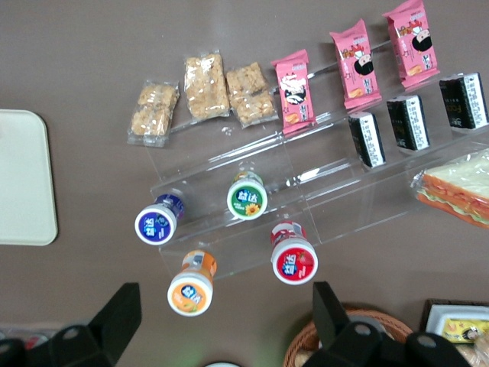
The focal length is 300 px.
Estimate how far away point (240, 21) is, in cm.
50.6
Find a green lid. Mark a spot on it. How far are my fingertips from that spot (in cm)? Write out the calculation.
Where the fingertips would meet: pixel (229, 285), depth: about 15.5 cm
Green lid: pixel (247, 196), depth: about 40.1 cm
Forward = object depth - fingertip depth = 40.1 - 15.5 = 24.6 cm
Right of the fingertips: about 0.9 cm
Down from the fingertips: about -3.7 cm
Distance = sqrt(forward^2 + right^2 + down^2) = sqrt(24.6^2 + 0.9^2 + (-3.7)^2) = 24.9 cm
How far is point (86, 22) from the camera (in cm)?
51.0
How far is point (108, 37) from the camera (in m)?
0.52
